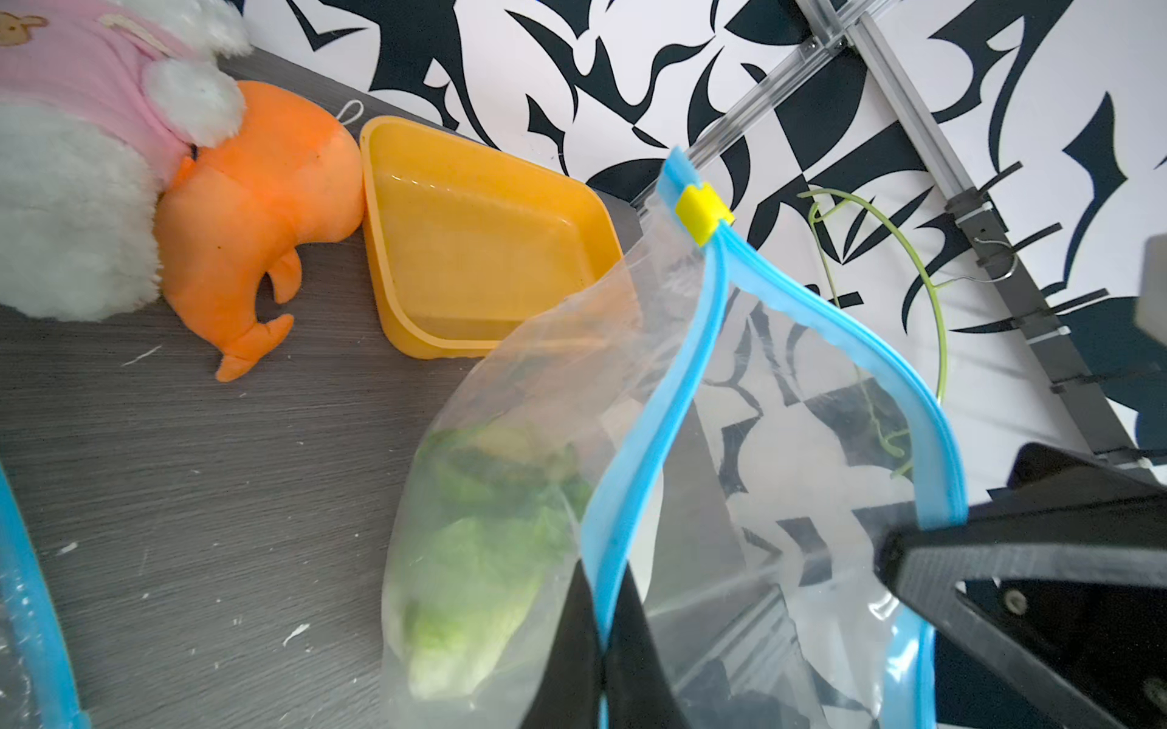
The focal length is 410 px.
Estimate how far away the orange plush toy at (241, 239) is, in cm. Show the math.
True size ≈ 18.9 cm
Edges: (186, 324), (326, 111)
Size in the image = √((326 - 186)² + (324 - 111)²) = 255 px
Depth = focal length · true size / size in the image = 410 · 18.9 / 255 = 30.4 cm
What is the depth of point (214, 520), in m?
0.281
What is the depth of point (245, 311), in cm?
31.0
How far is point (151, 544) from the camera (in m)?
0.259
